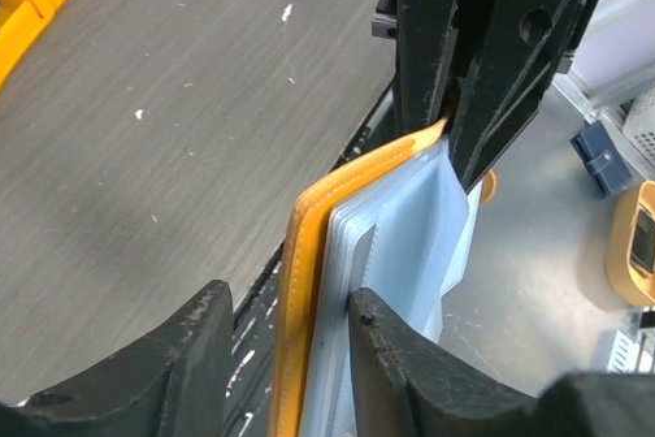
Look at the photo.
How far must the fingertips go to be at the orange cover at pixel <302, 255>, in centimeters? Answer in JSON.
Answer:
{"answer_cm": 1.8}
